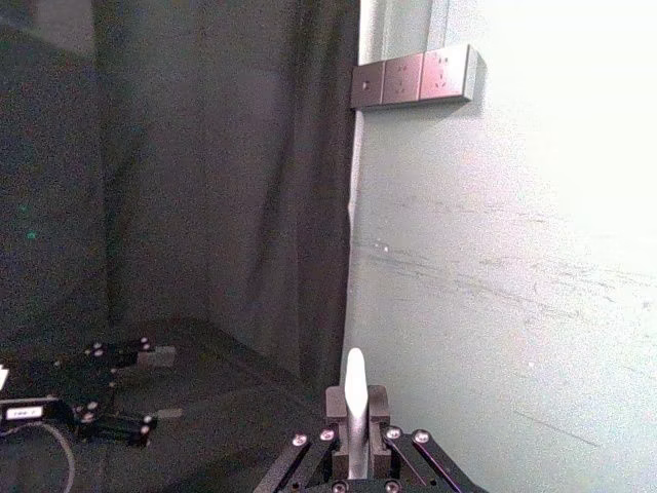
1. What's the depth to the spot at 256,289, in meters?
0.840 meters
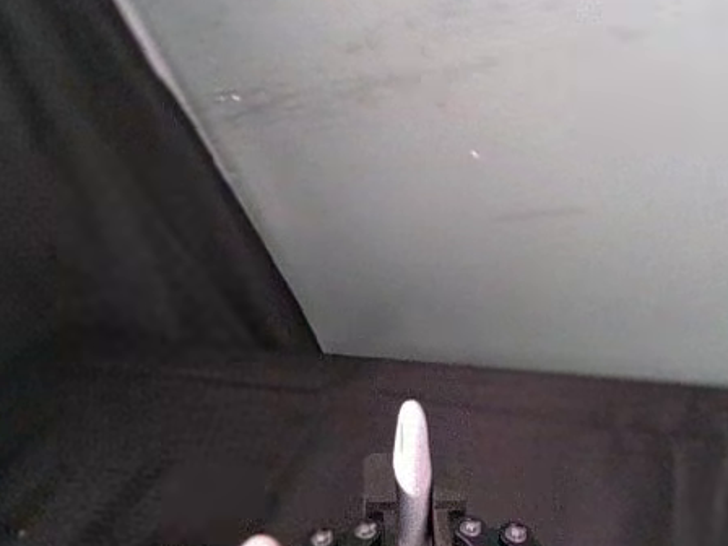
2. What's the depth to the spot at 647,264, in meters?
0.742 meters
